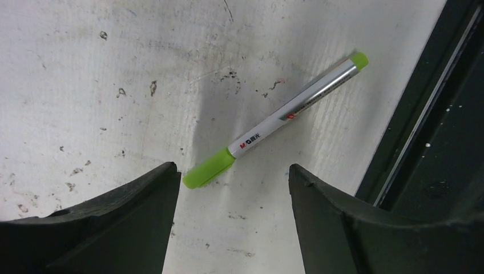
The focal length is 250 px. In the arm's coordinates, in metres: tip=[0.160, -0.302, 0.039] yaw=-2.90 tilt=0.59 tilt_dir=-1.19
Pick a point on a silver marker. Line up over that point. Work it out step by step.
Silver marker: pixel (285, 111)
Going straight down, the gripper lands at: (236, 154)
Gap right in the image: about 0.031 m
Gap up in the image: about 0.033 m
Image right, in the arm's axes = (cos(yaw), sin(yaw)) = (cos(-2.90), sin(-2.90)) = (-0.971, -0.239)
Image up, in the arm's axes = (-sin(yaw), cos(yaw)) = (0.239, -0.971)
Move = gap right * image right + gap up * image up = 0.031 * (-0.971, -0.239) + 0.033 * (0.239, -0.971) = (-0.022, -0.039) m
New position = tip + move = (0.160, -0.302) + (-0.022, -0.039) = (0.138, -0.341) m
Distance to move = sqrt((-0.022)^2 + (-0.039)^2) = 0.045 m
Lined up to begin with (within 0.02 m)? 0.045 >= 0.02, so no
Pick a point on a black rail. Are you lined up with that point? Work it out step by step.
Black rail: pixel (434, 142)
Going straight down, the gripper lands at: (236, 154)
Gap right in the image: about 0.130 m
Gap up in the image: about 0.012 m
Image right, in the arm's axes = (cos(yaw), sin(yaw)) = (cos(-2.90), sin(-2.90)) = (-0.971, -0.239)
Image up, in the arm's axes = (-sin(yaw), cos(yaw)) = (0.239, -0.971)
Move = gap right * image right + gap up * image up = 0.130 * (-0.971, -0.239) + 0.012 * (0.239, -0.971) = (-0.123, -0.043) m
New position = tip + move = (0.160, -0.302) + (-0.123, -0.043) = (0.037, -0.345) m
Distance to move = sqrt((-0.123)^2 + (-0.043)^2) = 0.130 m
Lined up (within 0.02 m)? 0.130 >= 0.02, so no
